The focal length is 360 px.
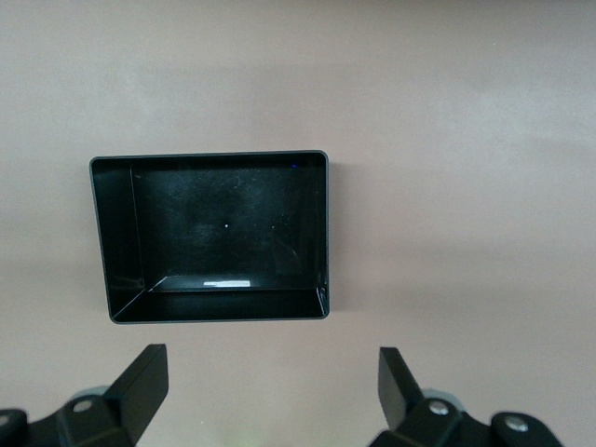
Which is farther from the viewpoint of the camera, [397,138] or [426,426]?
[397,138]

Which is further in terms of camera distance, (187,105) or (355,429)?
(355,429)

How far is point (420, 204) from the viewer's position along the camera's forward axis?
59.7cm

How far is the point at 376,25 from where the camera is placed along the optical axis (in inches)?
21.49

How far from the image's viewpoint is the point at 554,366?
0.65 metres

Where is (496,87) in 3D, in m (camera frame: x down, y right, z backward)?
(-0.218, 0.310, -0.564)

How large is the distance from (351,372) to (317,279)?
0.617 feet

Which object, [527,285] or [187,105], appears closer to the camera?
[187,105]

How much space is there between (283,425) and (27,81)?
2.381 feet

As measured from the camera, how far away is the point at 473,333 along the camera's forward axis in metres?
0.64

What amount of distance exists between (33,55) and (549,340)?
98.4 cm

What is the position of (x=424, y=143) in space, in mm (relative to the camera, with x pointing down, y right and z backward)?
(-131, 199, -579)

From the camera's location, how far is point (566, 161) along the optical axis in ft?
1.92

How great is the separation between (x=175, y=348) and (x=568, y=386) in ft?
2.38

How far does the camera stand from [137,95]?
0.56m

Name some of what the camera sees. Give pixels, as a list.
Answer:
- box (317, 234)

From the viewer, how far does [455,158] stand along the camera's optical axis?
0.58 m

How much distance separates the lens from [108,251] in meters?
0.51
